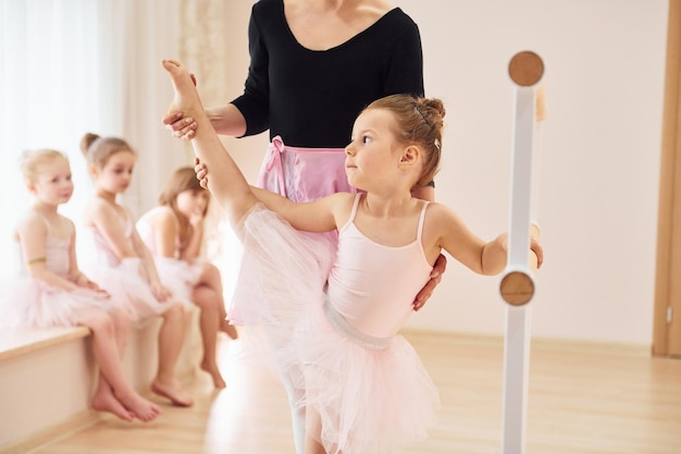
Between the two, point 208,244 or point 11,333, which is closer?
point 11,333

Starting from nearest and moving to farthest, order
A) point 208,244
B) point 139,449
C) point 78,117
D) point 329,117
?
point 329,117 < point 139,449 < point 78,117 < point 208,244

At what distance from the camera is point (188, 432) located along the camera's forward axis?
3240mm

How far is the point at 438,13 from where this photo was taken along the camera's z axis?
5.14m

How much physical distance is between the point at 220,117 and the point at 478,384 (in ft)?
8.29

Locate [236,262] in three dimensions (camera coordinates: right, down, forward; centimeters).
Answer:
(-61, 21, 509)

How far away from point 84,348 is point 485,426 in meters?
1.57

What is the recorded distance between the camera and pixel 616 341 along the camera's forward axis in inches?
193

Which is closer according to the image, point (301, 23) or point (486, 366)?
point (301, 23)

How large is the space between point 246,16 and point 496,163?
5.81 ft

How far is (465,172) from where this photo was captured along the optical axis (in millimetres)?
5148

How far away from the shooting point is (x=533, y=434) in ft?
10.7

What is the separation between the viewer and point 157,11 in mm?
4309

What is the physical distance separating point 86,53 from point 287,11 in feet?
7.55

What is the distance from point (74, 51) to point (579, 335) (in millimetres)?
3109

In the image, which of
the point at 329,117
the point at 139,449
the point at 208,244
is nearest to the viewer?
the point at 329,117

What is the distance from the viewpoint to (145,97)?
4242mm

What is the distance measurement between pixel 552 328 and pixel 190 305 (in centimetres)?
220

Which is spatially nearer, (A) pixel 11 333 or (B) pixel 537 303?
(A) pixel 11 333

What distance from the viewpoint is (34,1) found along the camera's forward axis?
3.56m

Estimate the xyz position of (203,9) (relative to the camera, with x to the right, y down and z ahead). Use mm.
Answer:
(-771, -1229, 4906)

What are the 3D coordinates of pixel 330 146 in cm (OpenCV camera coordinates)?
(-2, -17, 186)

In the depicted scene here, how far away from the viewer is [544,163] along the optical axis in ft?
16.4
